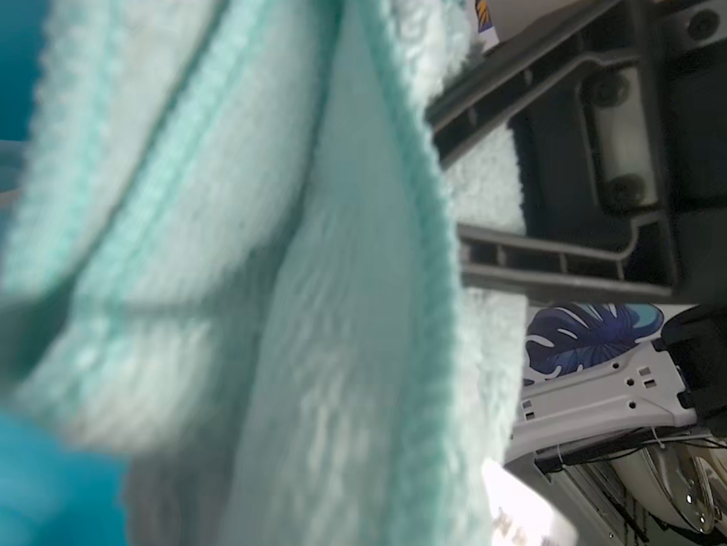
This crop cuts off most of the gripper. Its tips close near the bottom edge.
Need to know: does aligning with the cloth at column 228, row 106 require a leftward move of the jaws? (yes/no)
yes

